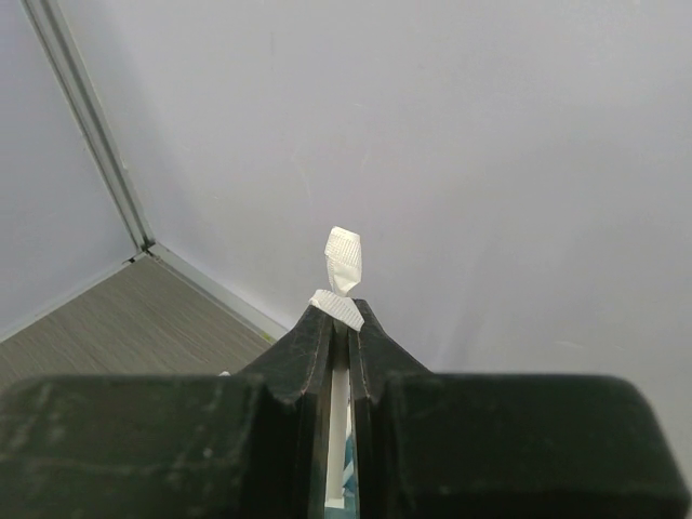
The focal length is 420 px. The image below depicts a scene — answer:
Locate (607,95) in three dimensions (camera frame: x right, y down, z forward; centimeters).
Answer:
(13.6, -8.5, 21.9)

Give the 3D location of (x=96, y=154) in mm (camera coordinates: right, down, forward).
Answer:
(-384, -160, 642)

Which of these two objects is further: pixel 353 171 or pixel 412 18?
pixel 353 171

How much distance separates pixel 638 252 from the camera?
25.1 centimetres

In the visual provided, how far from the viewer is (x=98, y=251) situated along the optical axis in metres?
0.720

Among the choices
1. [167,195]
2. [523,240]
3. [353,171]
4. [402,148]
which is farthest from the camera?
[167,195]

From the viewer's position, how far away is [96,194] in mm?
677

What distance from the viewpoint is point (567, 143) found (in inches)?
9.59

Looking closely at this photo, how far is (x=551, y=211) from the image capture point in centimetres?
27.2

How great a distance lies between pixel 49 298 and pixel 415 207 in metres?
0.653

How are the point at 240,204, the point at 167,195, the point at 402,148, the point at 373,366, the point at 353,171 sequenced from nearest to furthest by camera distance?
the point at 373,366 → the point at 402,148 → the point at 353,171 → the point at 240,204 → the point at 167,195

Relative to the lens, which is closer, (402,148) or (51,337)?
(402,148)

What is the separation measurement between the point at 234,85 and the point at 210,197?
0.604ft

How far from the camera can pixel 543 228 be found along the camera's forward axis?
28.2cm

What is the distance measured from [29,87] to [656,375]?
747 mm

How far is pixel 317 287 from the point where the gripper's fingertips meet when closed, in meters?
0.356

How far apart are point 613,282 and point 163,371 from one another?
0.514 meters

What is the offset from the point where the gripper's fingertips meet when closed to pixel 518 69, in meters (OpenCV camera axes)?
(0.100, -0.126, 0.090)

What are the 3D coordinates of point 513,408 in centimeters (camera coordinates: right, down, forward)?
(1.3, 1.2, 3.3)

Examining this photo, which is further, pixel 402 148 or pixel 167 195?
pixel 167 195

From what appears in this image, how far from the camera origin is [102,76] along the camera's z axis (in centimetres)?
55.5

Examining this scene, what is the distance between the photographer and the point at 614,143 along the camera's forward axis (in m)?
0.228

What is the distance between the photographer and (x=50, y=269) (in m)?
0.669

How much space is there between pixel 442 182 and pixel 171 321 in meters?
0.466

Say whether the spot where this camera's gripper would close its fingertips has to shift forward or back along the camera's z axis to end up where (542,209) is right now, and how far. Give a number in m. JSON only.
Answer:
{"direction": "forward", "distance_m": 0.126}

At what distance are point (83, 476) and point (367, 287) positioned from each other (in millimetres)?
413

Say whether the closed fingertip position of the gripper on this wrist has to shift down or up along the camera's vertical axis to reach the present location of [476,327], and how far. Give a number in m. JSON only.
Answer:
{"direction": "down", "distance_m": 0.042}
